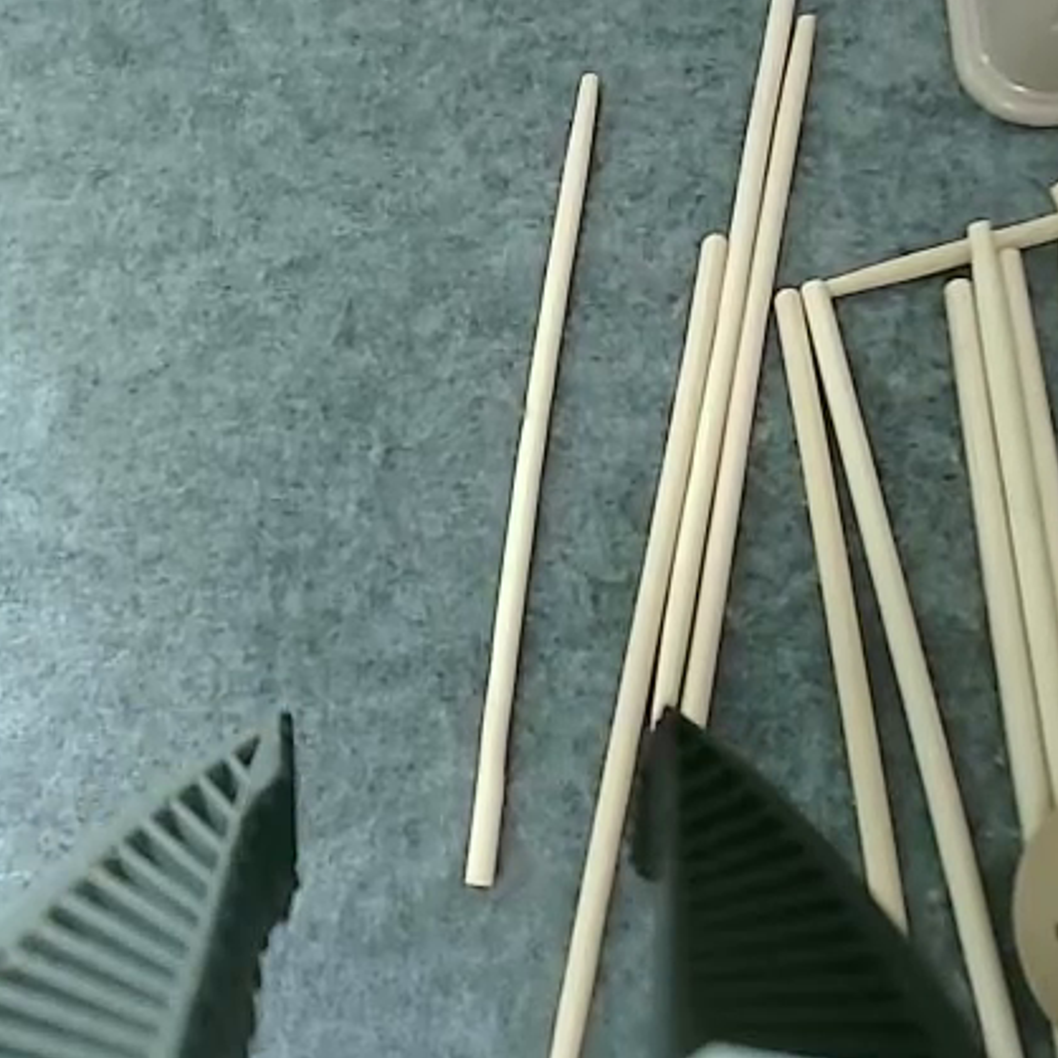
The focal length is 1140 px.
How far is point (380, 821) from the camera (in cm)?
24.2
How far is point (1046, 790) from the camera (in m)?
0.220
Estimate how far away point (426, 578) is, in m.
0.255
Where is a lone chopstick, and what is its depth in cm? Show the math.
Location: (527, 487)
Edge pixels: (476, 887), (583, 77)
Span in the image = sqrt((583 - 476)^2 + (887 - 77)^2) = 817 px
True span: about 19.3 cm
Depth = focal length * true span / span in the image = 1140 * 19.3 / 817 = 26.9 cm
